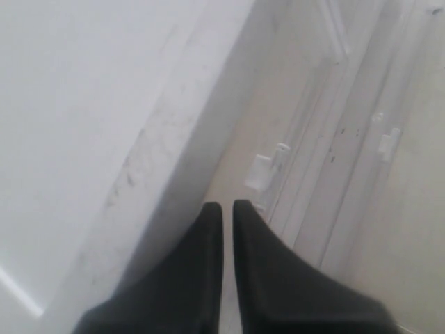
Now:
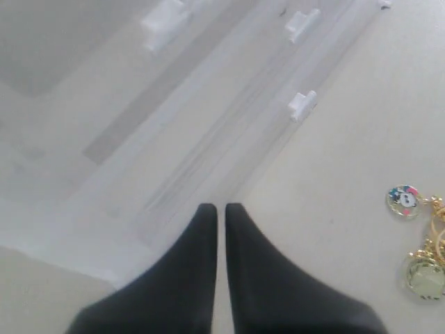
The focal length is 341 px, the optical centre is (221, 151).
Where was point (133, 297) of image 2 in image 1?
on the gripper
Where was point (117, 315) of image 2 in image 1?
on the gripper
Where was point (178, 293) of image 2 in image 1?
on the gripper
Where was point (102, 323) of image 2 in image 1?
on the gripper
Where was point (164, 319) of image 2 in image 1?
on the gripper
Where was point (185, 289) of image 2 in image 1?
on the gripper
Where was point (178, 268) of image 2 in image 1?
on the gripper
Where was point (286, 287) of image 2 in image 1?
on the gripper
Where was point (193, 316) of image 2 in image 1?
on the gripper
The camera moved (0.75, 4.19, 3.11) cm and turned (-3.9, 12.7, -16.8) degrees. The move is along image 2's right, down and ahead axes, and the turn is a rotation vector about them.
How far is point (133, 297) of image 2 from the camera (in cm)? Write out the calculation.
Same point in image 1: it moves with the camera, so can't triangulate
Estimated depth ≈ 6.2 cm
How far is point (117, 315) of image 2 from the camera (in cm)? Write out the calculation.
Same point in image 1: it moves with the camera, so can't triangulate
Estimated depth ≈ 5.4 cm
